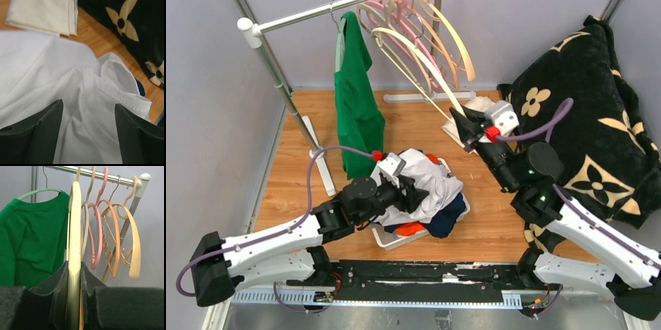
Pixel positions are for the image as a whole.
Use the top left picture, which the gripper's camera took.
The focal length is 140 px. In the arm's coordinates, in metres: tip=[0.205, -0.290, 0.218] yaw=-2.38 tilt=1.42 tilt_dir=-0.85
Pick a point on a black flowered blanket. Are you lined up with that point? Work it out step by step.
Black flowered blanket: at (141, 21)
Where the gripper would land, going straight down: (88, 105)
Gap right in the image ≈ 0.164 m
Gap up in the image ≈ 0.310 m
Image right, in the arm's axes = (cos(yaw), sin(yaw)) = (cos(-2.38), sin(-2.38)) = (-0.724, -0.690)
Image up, in the arm's axes = (-sin(yaw), cos(yaw)) = (0.690, -0.724)
Move = gap right * image right + gap up * image up = 0.164 * (-0.724, -0.690) + 0.310 * (0.690, -0.724) = (0.095, -0.338) m
Target = tip + move = (0.205, -0.290) + (0.095, -0.338) = (0.300, -0.628) m
Distance to move = sqrt(0.095^2 + (-0.338)^2) = 0.351 m
Lined up (within 0.02 m)? 0.351 >= 0.02, so no
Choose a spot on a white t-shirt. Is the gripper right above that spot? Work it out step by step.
White t-shirt: at (25, 71)
Where the gripper would land, going straight down: (88, 105)
Gap right in the image ≈ -0.062 m
Gap up in the image ≈ 0.010 m
Image right, in the arm's axes = (cos(yaw), sin(yaw)) = (cos(-2.38), sin(-2.38)) = (-0.724, -0.690)
Image up, in the arm's axes = (-sin(yaw), cos(yaw)) = (0.690, -0.724)
Move = gap right * image right + gap up * image up = -0.062 * (-0.724, -0.690) + 0.010 * (0.690, -0.724) = (0.052, 0.036) m
Target = tip + move = (0.205, -0.290) + (0.052, 0.036) = (0.257, -0.254) m
Distance to move = sqrt(0.052^2 + 0.036^2) = 0.063 m
Lined up (within 0.02 m)? 0.063 >= 0.02, so no
